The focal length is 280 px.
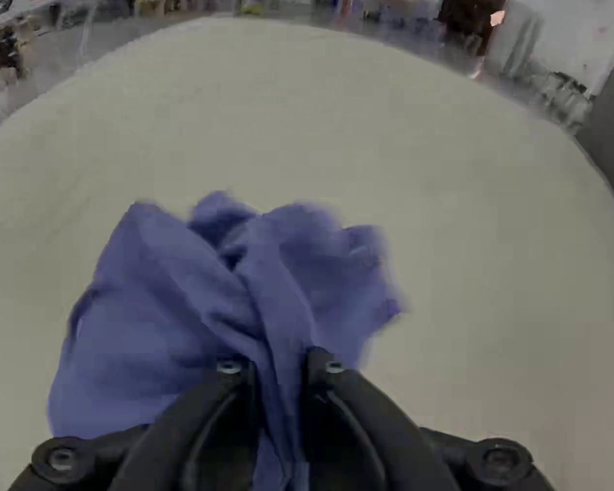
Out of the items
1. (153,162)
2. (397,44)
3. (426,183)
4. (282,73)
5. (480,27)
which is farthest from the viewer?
(480,27)

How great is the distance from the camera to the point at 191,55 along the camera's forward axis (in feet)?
1.79

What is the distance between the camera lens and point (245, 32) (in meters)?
0.73

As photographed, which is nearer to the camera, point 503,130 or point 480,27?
point 503,130

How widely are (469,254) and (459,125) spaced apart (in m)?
0.38

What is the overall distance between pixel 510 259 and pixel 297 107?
40.4cm

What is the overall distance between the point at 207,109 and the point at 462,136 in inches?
19.50

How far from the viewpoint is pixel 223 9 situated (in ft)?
11.19

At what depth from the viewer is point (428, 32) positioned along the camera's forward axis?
4191 mm

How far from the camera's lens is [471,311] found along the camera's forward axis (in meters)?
0.26

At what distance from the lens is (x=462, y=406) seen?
0.662ft

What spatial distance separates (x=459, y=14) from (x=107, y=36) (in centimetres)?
726.9

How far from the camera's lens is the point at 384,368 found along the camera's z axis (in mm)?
215

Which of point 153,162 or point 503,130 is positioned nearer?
point 153,162

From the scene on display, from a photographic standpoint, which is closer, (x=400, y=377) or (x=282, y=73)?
(x=400, y=377)

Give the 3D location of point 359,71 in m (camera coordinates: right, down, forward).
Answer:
(0.142, -0.437, 0.606)

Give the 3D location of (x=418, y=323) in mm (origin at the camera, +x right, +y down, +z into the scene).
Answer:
(105, 74, 243)

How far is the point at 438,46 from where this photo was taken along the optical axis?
4.39 m

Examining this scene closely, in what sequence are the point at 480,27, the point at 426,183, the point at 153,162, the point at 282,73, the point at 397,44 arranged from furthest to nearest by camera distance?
the point at 480,27
the point at 397,44
the point at 282,73
the point at 426,183
the point at 153,162

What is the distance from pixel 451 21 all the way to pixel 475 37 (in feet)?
2.37

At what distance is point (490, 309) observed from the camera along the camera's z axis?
266 millimetres

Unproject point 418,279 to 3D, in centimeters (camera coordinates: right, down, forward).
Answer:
(11.5, 3.6, 27.1)

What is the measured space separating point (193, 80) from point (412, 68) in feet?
2.25
